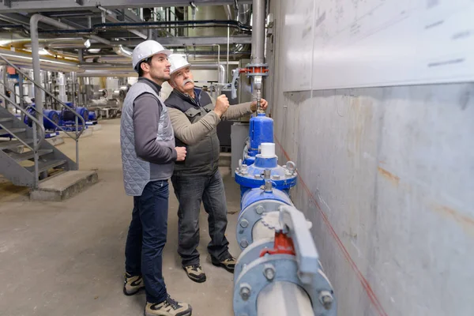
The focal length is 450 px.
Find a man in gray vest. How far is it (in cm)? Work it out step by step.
Location: (200, 167)
Endpoints: (184, 57), (205, 280)
Size in the image = sqrt((205 - 184)^2 + (280 - 57)^2) = 224 px
Physical size ≈ 179.8 cm
Depth = focal length * physical size / size in the image = 450 * 179.8 / 224 = 361.2 cm
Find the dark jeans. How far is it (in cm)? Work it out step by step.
Location: (148, 238)
Endpoints: (147, 300), (152, 182)
Size in the image = sqrt((152 - 147)^2 + (300 - 182)^2) = 118 px
Physical size ≈ 82.5 cm
Depth = focal length * physical size / size in the image = 450 * 82.5 / 118 = 314.6 cm
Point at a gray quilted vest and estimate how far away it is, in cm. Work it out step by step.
Location: (128, 144)
Endpoints: (141, 194), (142, 82)
Size in the image = sqrt((142 - 141)^2 + (194 - 82)^2) = 112 px
Physical size ≈ 76.2 cm
Depth = focal length * physical size / size in the image = 450 * 76.2 / 112 = 306.2 cm
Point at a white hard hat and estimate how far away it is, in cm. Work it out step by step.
Location: (147, 52)
Endpoints: (132, 58), (162, 46)
Size in the image = sqrt((162 - 132)^2 + (58 - 46)^2) = 32 px
Physical size ≈ 22.5 cm
Depth = focal length * physical size / size in the image = 450 * 22.5 / 32 = 316.4 cm
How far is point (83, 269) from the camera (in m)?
3.849
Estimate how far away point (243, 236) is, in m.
2.242
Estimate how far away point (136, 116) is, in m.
2.919
